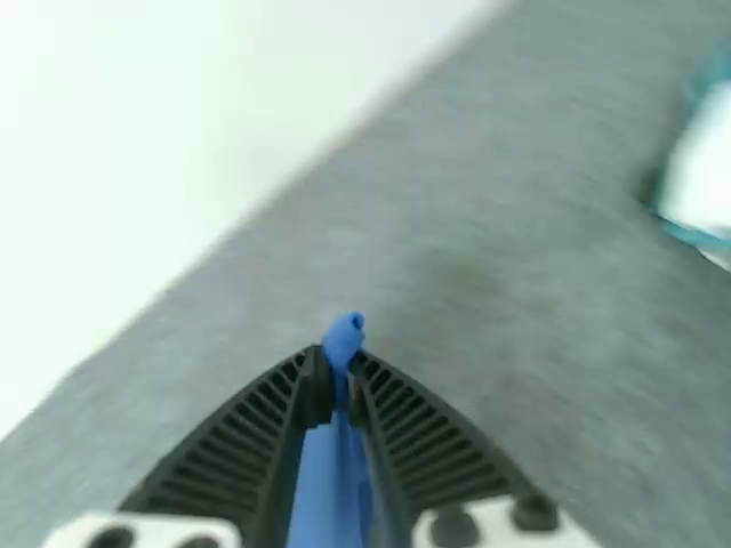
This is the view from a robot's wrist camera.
The range from the camera to the point at (603, 159) is 17in.
The range from the camera to the point at (191, 265) is 20in.
The range from the camera to the point at (163, 504) is 3in.
